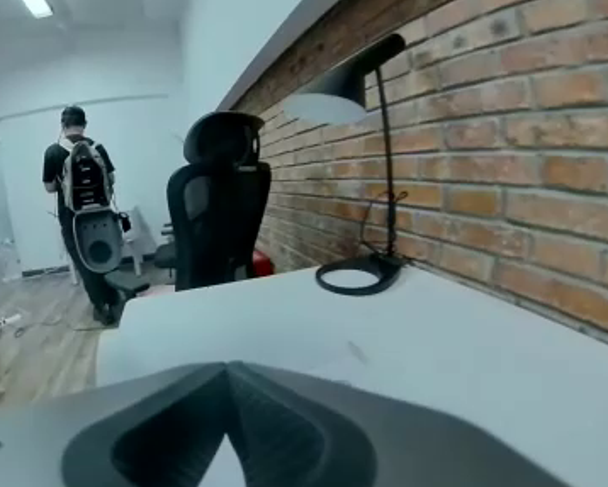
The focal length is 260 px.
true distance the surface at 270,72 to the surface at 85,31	3258 mm.
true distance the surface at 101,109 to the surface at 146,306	3328 mm.
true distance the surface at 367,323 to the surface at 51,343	2012 mm.
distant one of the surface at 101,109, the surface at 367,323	The surface at 101,109.
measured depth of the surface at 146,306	391 mm.
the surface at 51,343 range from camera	1128 mm.
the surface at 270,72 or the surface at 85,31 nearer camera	The surface at 270,72.
